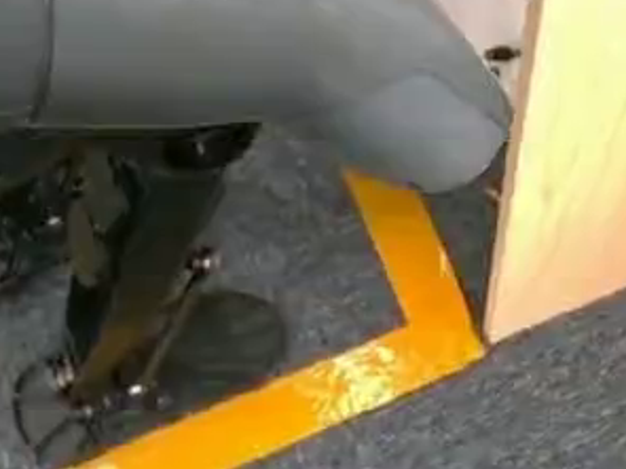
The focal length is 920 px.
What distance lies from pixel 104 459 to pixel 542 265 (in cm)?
40.9

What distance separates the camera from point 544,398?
32.24 inches

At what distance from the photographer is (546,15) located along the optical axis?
0.469 m

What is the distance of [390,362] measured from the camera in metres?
0.846

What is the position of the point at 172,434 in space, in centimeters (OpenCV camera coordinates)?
(-12.1, 17.7, 83.7)

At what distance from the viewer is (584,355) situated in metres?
0.834

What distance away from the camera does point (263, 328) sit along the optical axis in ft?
2.844

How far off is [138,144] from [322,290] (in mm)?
369

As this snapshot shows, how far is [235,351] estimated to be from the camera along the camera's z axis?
85.8 centimetres

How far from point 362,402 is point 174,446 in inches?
6.59

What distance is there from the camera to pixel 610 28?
0.494 m

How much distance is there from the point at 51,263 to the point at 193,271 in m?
0.294

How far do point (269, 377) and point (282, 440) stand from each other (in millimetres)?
62

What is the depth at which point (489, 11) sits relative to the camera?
921mm

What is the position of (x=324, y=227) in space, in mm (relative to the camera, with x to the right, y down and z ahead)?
(15, -6, 915)

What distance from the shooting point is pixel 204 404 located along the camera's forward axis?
33.27 inches

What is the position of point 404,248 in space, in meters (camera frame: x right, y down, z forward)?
(0.091, 0.013, 0.900)
